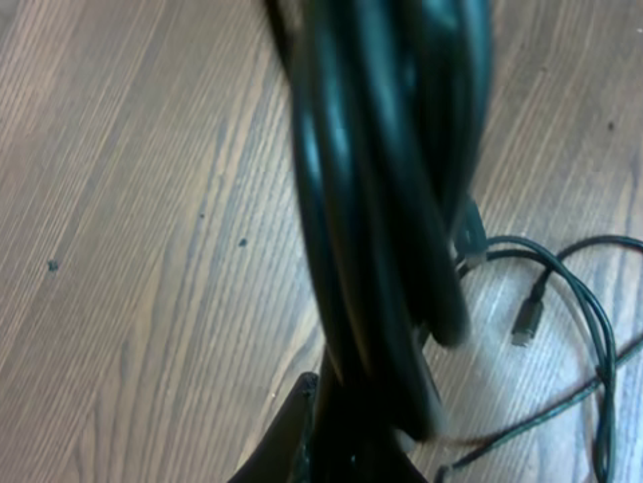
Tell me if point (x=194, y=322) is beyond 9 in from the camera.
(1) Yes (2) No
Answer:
(1) Yes
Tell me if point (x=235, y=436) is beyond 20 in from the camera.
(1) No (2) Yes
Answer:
(1) No
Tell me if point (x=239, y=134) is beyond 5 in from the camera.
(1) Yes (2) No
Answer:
(1) Yes
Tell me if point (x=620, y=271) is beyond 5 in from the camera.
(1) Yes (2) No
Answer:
(1) Yes
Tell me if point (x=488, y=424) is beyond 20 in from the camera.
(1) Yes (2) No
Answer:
(2) No
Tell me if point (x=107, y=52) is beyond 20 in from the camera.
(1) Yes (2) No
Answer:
(2) No
